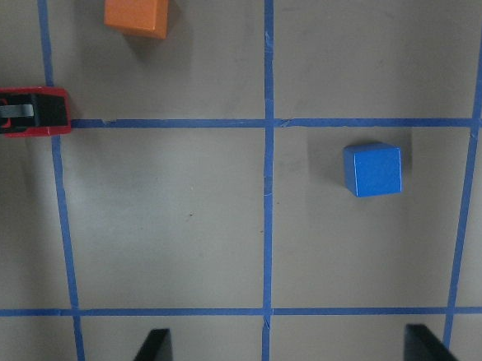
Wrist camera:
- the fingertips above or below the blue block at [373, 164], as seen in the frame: below
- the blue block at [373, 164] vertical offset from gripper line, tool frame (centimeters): up: 6.5
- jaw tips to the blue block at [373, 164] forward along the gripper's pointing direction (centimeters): 25.2
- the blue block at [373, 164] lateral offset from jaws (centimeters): right: 11.0
